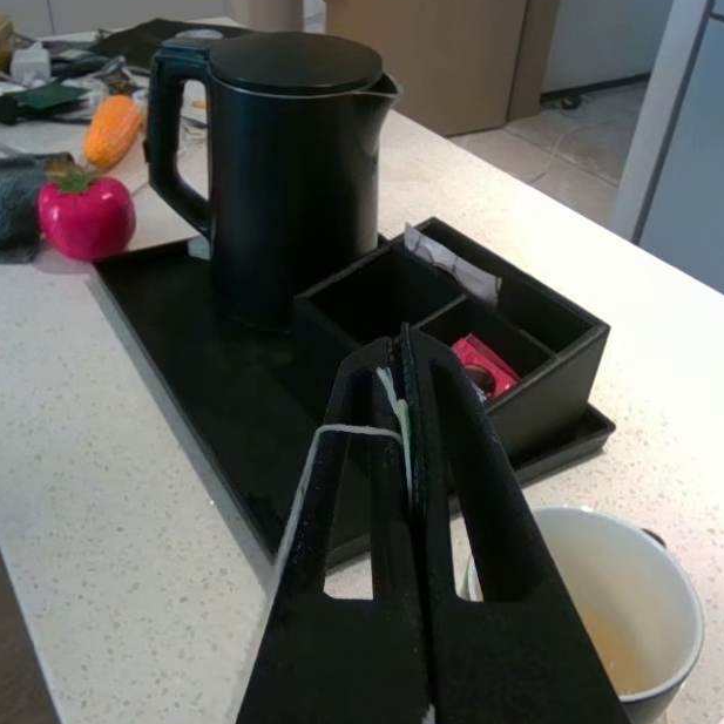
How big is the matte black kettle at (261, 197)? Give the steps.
Physical size ≈ 21.1 cm
Endpoints: (247, 324), (281, 33)
Size in pixels = √((281 − 247)² + (324 − 33)²) = 293 px
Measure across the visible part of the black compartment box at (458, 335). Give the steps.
Physical size ≈ 19.7 cm
Endpoints: (306, 290), (594, 376)
Size in pixels = √((594 − 306)² + (376 − 290)²) = 301 px
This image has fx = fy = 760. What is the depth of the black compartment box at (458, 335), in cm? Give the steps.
Depth = focal length × physical size / size in pixels = 760 × 19.7 / 301 = 49.7 cm
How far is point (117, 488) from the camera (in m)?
0.45
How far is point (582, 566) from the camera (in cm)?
32.8
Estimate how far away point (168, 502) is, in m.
0.45
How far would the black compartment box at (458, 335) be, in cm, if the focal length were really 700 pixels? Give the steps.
Depth = focal length × physical size / size in pixels = 700 × 19.7 / 301 = 45.8 cm
